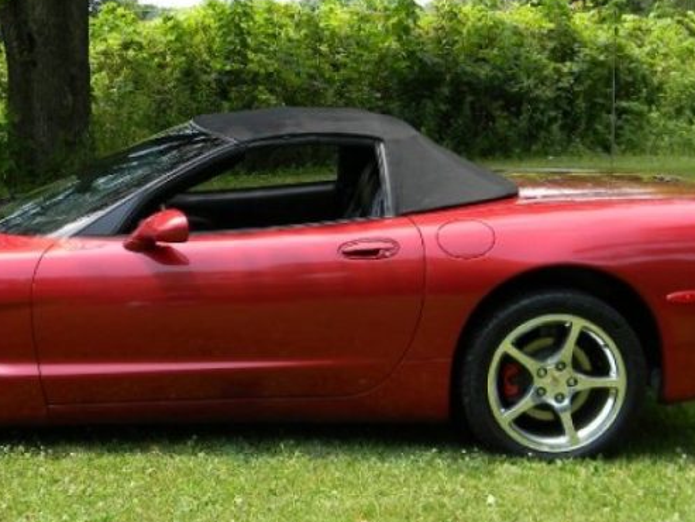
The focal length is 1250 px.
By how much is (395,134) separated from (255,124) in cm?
58

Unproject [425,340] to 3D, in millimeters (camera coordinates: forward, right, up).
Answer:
(4804, 293, -305)

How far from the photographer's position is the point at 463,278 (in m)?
4.77

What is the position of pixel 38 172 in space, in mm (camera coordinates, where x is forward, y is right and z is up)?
(10645, -2673, 766)

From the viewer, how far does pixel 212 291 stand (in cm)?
467

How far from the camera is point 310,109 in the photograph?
5.46 metres

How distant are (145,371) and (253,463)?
533 mm

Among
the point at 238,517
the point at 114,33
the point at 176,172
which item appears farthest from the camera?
the point at 114,33

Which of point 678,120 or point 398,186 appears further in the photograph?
point 678,120

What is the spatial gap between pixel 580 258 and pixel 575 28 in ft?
39.1

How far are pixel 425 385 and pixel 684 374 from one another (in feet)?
3.24

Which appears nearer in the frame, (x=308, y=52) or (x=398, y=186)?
(x=398, y=186)

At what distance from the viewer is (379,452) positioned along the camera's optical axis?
16.0 ft

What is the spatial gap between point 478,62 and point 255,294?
11.2 m

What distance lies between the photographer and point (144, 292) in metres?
4.63

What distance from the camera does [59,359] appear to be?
4637 millimetres

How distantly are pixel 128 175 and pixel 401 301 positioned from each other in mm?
1246

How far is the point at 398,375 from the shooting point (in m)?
4.83

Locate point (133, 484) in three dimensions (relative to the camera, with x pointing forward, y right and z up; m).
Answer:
(4.36, -0.76, -0.79)

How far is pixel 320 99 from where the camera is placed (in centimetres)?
1480

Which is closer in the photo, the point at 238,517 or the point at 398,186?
the point at 238,517

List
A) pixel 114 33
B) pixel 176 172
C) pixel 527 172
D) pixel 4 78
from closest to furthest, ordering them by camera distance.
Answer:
1. pixel 176 172
2. pixel 527 172
3. pixel 4 78
4. pixel 114 33

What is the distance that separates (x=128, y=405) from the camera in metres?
4.72
